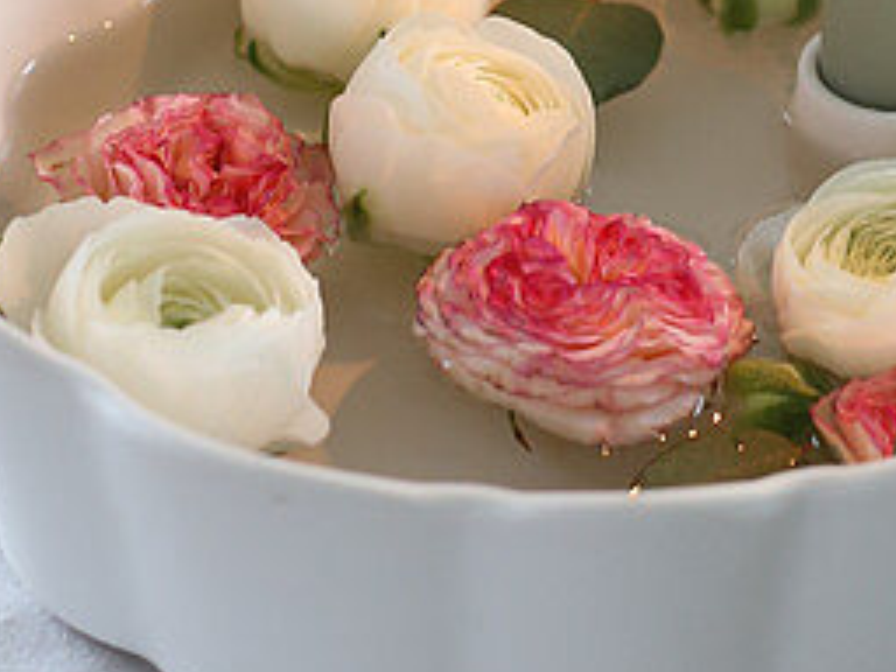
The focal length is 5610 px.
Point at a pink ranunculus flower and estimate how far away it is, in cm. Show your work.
Position in the image: (582, 323)
Endpoints: (418, 295), (747, 341)
Size in the image = √((747 - 418)² + (341 - 295)²) = 332 px
Actual size ≈ 5.3 cm
Depth = focal length · actual size / size in the image = 5610 · 5.3 / 332 = 89.6 cm
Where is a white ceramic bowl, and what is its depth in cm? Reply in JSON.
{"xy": [502, 565], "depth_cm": 83.9}
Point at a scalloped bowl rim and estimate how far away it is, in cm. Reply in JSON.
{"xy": [495, 498], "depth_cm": 83.0}
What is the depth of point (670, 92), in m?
0.975
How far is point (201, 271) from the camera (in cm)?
87.8
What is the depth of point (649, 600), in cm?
84.6
